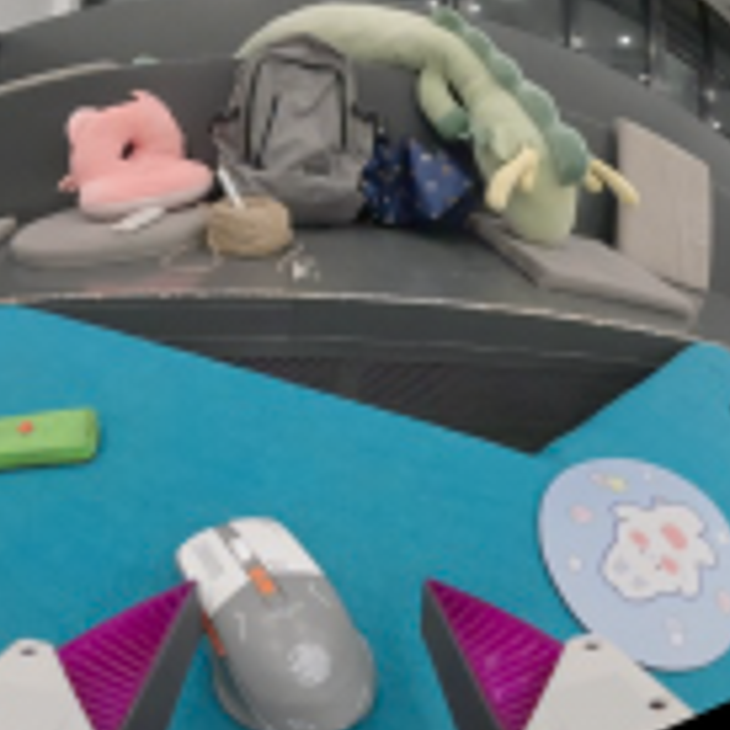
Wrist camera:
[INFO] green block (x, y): (29,444)
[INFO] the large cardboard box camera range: large cardboard box not found
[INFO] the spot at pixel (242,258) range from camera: 72.6 centimeters
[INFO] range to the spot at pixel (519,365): 70.5 centimeters
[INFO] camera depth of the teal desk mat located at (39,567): 19.5 centimeters
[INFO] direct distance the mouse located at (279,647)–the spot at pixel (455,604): 5.9 centimeters
